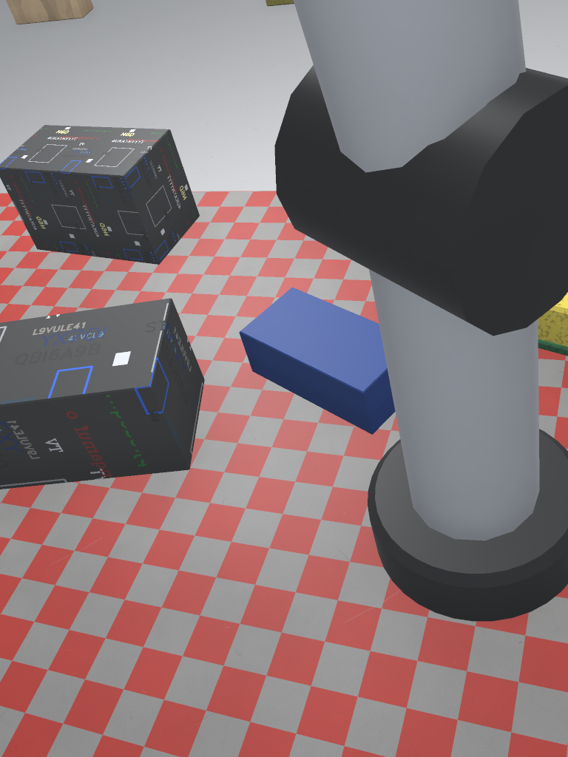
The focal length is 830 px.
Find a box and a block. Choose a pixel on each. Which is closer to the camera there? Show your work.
Box: at (101, 191), depth ≈ 57.4 cm
Block: at (322, 357), depth ≈ 44.6 cm
Depths: 44.6 < 57.4
Answer: block
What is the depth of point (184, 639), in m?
0.381
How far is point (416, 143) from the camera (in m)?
0.216
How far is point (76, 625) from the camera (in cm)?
39.9
